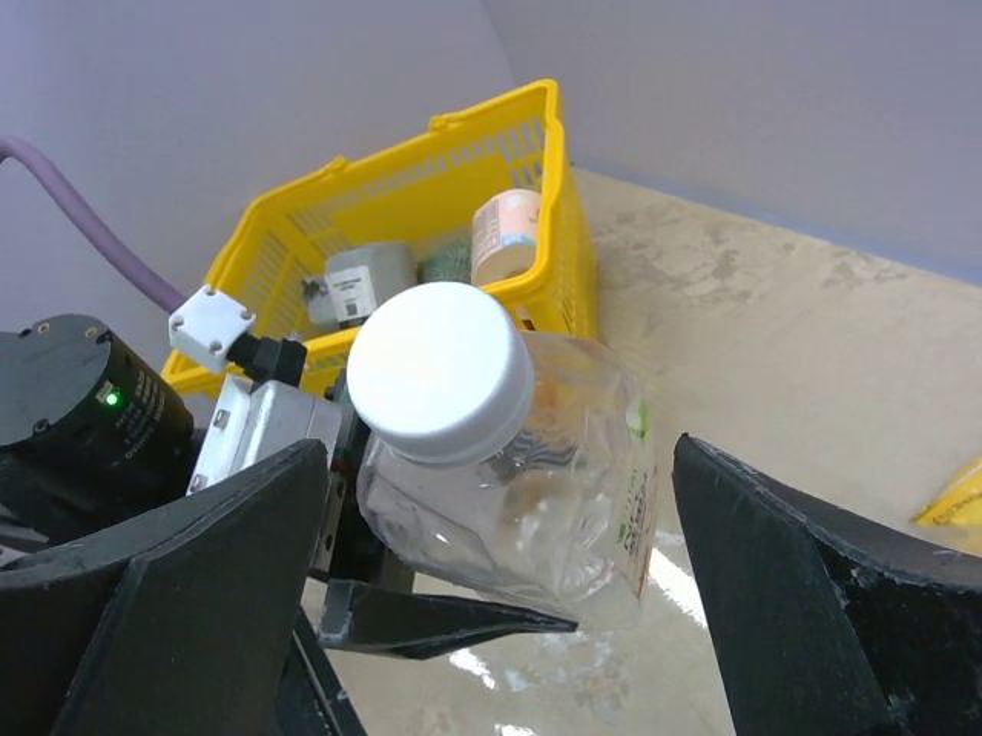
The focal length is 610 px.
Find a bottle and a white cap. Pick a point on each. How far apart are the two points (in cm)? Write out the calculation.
Bottle: at (507, 479), depth ≈ 15.1 cm
White cap: at (441, 374), depth ≈ 12.5 cm
Difference across the image ≈ 2.9 cm
Depth difference = 15.1 - 12.5 = 2.6 cm
Distance = sqrt(difference across the image^2 + depth difference^2) = sqrt(2.9^2 + 2.6^2) = 3.9 cm
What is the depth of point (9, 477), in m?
0.201
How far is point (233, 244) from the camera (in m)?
0.754
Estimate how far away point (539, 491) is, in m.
0.157
